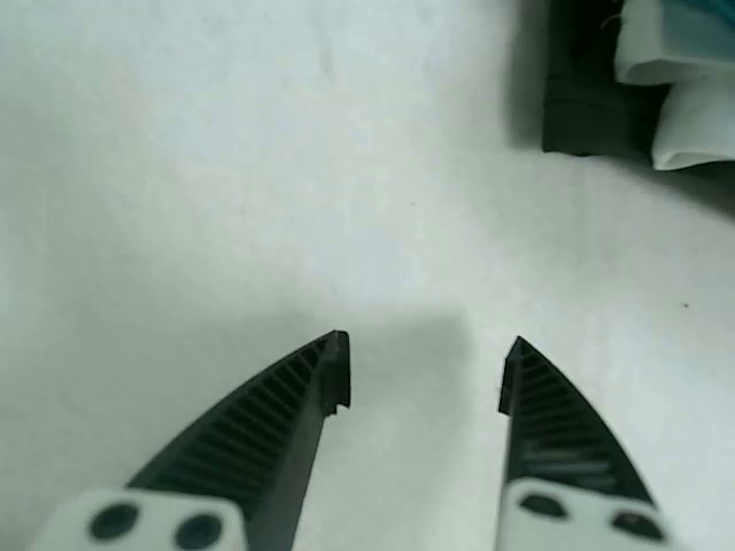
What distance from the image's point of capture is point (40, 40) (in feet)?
0.45

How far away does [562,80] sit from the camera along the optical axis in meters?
0.13

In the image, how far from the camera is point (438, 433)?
0.441 ft

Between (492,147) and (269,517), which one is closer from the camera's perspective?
(269,517)

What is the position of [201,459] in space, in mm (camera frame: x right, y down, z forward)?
(-29, 30, 86)

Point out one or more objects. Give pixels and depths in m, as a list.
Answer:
- black shirt [585,93]: 0.128 m

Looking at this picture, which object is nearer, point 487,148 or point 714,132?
point 714,132

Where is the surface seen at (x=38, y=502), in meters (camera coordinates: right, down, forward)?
(-0.084, 0.056, 0.127)

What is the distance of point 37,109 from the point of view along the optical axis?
13.6 centimetres

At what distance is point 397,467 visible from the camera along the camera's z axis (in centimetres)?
13.3

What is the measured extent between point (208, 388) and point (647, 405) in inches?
4.53

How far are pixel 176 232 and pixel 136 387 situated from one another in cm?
4.1

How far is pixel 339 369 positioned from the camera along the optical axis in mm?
115

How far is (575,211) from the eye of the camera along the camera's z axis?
0.466ft

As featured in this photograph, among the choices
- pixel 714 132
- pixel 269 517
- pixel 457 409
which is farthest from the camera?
pixel 457 409

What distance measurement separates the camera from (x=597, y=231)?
14.2cm

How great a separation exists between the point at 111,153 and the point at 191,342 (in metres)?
0.05

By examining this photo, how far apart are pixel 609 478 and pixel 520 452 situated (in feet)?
0.05
